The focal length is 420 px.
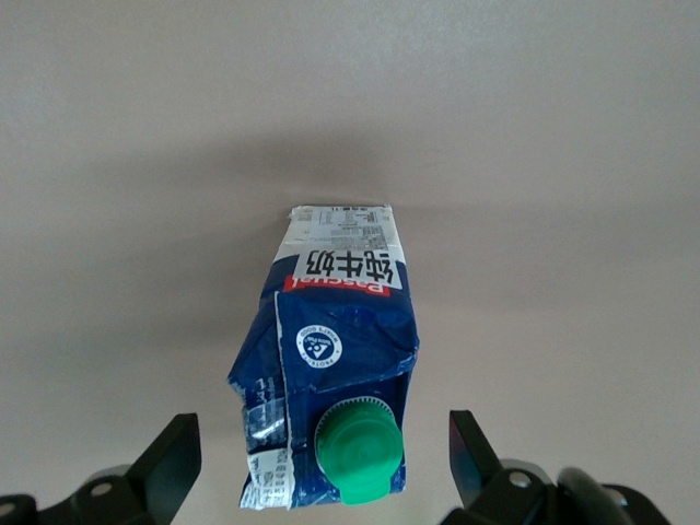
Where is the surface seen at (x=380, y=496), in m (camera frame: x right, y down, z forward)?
(0.010, 0.084, 0.152)

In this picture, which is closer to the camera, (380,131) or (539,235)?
(380,131)

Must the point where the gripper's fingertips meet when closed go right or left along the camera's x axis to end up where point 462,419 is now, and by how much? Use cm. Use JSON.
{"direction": "right", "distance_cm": 4.7}

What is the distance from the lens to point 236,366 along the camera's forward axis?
0.153 m

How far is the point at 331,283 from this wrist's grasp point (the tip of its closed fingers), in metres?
0.057

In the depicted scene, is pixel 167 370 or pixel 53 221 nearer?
pixel 53 221

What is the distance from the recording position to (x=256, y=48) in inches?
11.22

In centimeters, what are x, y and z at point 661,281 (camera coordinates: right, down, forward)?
(26.0, 1.5, 35.3)

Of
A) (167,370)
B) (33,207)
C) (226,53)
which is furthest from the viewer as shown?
(167,370)

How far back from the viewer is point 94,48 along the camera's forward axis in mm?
283

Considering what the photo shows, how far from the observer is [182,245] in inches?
13.26

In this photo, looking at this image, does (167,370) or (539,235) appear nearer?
(539,235)

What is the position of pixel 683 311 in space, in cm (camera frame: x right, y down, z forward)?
(28.7, 4.1, 36.4)

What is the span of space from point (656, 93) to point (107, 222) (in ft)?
1.373

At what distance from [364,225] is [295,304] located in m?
0.122

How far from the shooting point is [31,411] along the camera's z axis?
1.295 feet

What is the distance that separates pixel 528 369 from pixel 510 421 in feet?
0.203

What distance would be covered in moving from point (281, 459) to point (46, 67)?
0.307m

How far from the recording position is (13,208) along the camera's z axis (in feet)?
1.059

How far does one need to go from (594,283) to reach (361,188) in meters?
0.212

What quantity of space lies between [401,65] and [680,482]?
1.654ft

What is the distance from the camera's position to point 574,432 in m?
0.414

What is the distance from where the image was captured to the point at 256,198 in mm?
324

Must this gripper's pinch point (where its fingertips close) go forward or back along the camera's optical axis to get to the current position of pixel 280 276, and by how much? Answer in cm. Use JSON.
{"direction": "forward", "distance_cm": 3.7}

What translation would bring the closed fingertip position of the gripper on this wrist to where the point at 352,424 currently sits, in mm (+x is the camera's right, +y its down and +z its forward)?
(11, -3, -16)

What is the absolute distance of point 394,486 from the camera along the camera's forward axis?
16.6 centimetres

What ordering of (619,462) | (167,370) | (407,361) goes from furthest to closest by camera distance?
(619,462), (167,370), (407,361)
